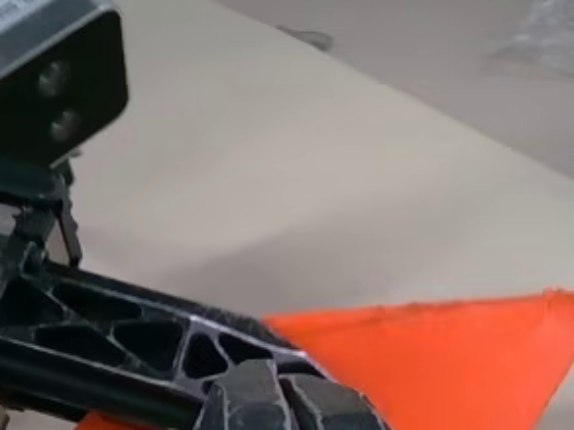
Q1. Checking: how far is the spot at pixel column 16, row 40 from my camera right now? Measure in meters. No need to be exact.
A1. About 0.16 m from the camera.

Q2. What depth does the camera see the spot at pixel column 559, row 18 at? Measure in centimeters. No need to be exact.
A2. The spot at pixel column 559, row 18 sits about 33 cm away.

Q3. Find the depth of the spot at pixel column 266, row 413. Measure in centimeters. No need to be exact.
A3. The spot at pixel column 266, row 413 sits about 7 cm away.

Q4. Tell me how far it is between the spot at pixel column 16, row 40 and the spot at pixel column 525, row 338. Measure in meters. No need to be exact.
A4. roughly 0.12 m

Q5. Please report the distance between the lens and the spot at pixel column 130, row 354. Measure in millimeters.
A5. 135 mm.

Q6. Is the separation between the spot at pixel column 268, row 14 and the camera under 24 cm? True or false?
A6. false

